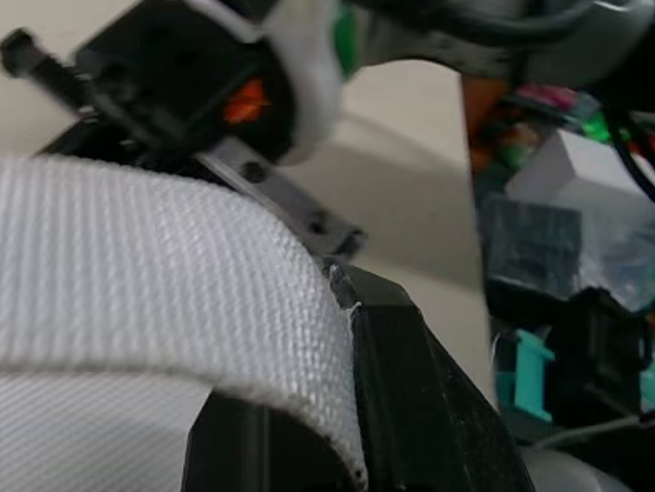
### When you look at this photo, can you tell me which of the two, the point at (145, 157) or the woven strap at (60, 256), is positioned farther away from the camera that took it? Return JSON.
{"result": "point at (145, 157)"}

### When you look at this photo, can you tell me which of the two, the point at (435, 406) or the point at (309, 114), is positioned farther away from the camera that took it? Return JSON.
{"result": "point at (309, 114)"}

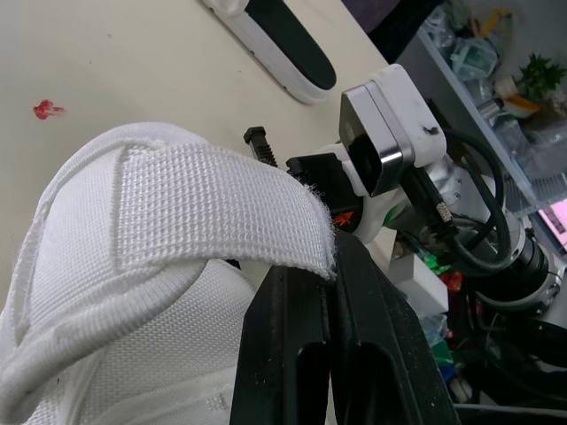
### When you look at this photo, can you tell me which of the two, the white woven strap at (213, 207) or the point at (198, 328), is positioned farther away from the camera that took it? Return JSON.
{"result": "point at (198, 328)"}

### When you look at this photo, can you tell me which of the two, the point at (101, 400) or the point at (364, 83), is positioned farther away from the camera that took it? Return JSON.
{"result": "point at (364, 83)"}

